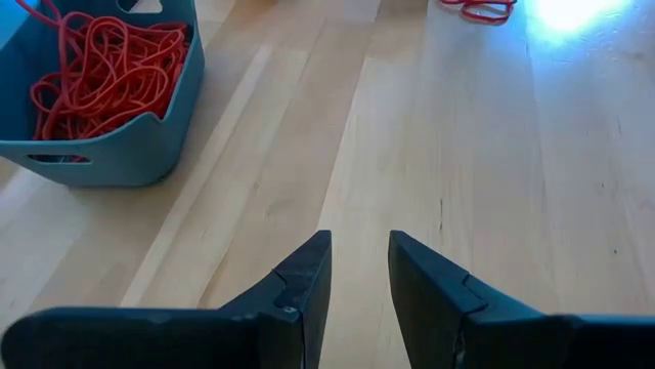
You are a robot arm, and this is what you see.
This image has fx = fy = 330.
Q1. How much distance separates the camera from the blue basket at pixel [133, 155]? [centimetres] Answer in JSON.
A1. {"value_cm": 18.8}

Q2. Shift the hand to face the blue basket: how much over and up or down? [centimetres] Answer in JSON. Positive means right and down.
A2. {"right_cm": -12.3, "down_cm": -0.9}

